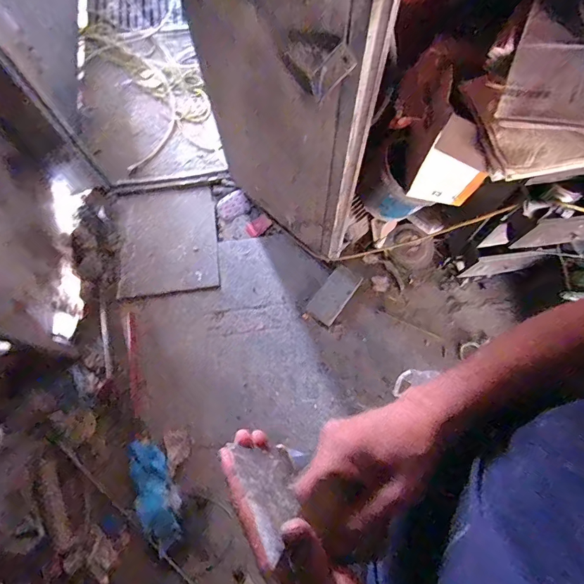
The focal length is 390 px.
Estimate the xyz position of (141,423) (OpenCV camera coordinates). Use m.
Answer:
(-0.558, 0.488, 1.456)

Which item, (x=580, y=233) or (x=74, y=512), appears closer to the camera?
(x=580, y=233)

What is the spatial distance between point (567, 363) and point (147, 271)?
1534mm

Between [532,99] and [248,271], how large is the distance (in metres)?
1.10

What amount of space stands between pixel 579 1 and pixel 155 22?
213.1 cm

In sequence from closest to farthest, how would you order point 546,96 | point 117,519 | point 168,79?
point 546,96 < point 117,519 < point 168,79

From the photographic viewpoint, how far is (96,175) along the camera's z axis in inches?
65.05

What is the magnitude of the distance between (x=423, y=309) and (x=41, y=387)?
1452 mm

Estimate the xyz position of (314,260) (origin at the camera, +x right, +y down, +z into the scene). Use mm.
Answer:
(93, -127, 1594)

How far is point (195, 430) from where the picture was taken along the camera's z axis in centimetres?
146.4

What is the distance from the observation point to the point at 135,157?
1.79 metres

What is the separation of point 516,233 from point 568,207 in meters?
0.16

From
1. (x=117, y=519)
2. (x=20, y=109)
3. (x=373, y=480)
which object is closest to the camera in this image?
(x=373, y=480)

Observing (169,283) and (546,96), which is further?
(169,283)

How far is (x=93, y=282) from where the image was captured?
1583mm

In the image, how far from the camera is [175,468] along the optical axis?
1400mm

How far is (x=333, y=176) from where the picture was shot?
3.622 feet

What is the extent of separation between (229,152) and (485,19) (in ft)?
2.89

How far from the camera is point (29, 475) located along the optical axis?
4.329ft

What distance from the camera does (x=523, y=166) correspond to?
3.070 feet

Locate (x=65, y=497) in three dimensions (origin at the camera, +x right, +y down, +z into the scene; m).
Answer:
(-0.787, 0.714, 1.364)

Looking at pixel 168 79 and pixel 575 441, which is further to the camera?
pixel 168 79

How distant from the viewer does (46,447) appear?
1363 mm
